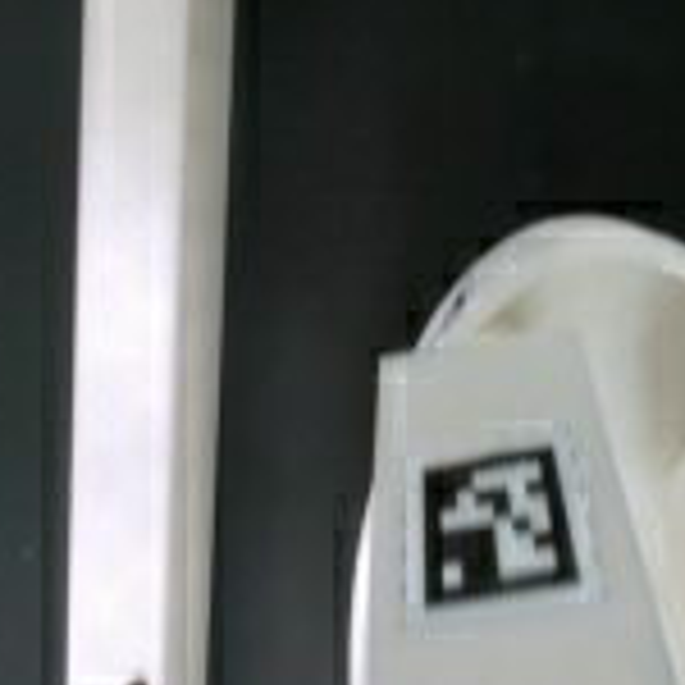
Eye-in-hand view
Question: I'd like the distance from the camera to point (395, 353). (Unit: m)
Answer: 0.173 m.

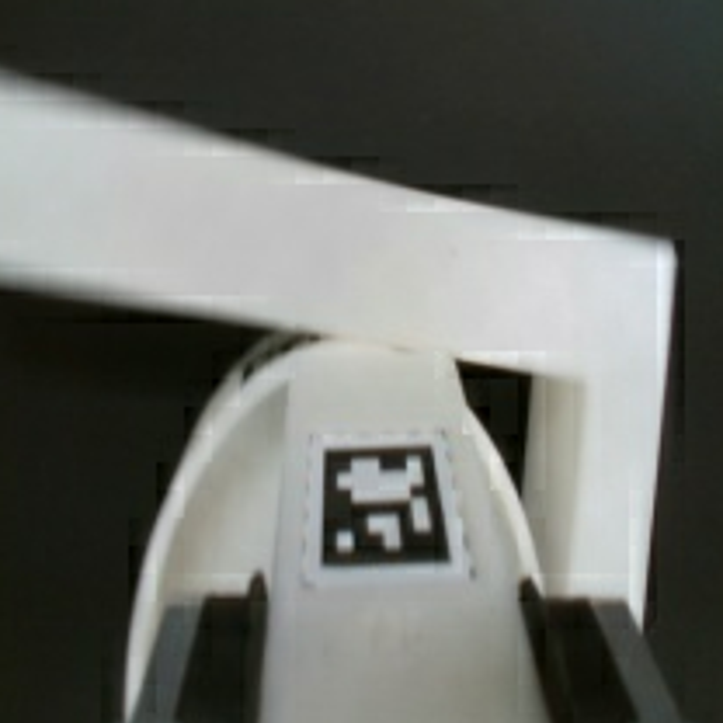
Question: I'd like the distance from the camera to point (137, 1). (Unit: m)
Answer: 0.140 m.

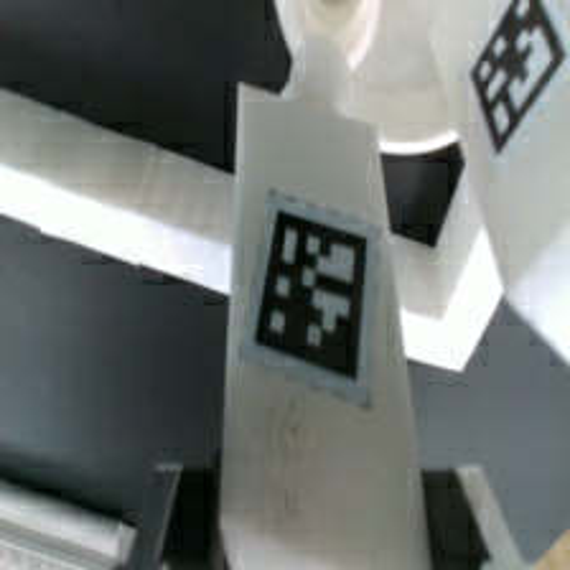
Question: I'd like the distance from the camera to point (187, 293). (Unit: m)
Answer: 0.261 m.

